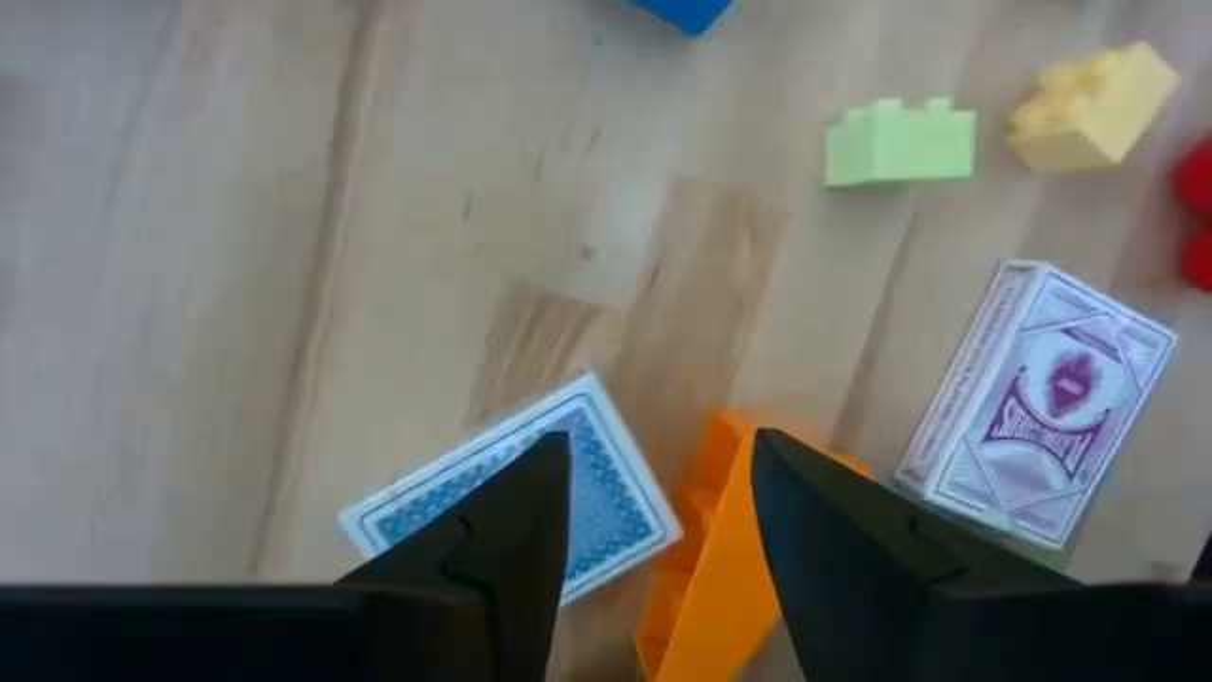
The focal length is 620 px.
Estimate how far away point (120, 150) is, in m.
0.175
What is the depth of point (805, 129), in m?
0.205
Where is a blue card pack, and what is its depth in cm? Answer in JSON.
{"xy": [610, 497], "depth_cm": 19.9}
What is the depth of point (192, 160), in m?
0.179
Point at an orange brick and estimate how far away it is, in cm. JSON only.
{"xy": [716, 559], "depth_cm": 19.3}
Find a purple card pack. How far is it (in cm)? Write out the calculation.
Pixel: (1038, 402)
Opposite edges: (952, 365), (1118, 451)
Size in pixels = √((1118 − 952)² + (451 − 365)²) = 187 px
Actual size ≈ 7.0 cm
Depth = focal length × actual size / size in pixels = 620 × 7.0 / 187 = 23.2 cm
